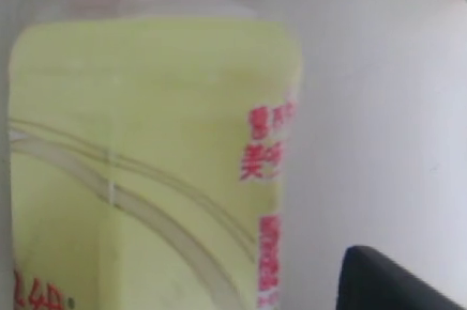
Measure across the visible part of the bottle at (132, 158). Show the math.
Physical size ≈ 5.5 cm
Edge pixels: (12, 158), (283, 158)
Size in the image = 283 − 12 = 271 px
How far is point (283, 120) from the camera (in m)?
0.10
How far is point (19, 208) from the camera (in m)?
0.11
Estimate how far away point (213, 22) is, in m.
0.10
